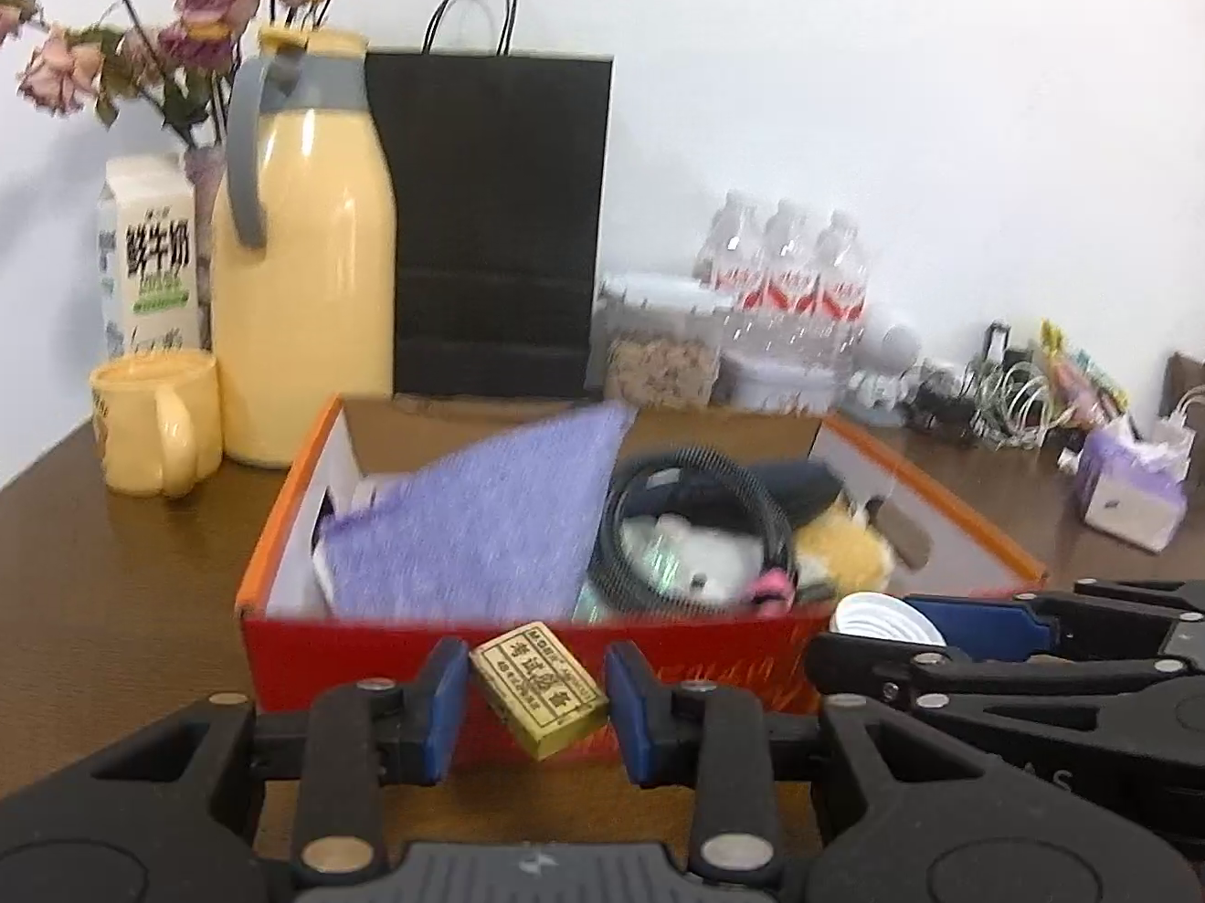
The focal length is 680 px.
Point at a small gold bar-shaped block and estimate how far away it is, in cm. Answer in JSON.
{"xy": [541, 688], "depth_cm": 14.6}
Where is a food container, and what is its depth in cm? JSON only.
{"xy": [660, 353], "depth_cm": 59.3}
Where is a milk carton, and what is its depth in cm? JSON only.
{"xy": [148, 262], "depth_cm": 46.8}
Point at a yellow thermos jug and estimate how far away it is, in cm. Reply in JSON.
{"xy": [308, 262], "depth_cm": 41.8}
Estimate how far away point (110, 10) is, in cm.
49.6
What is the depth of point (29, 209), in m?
0.575
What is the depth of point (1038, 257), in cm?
71.0
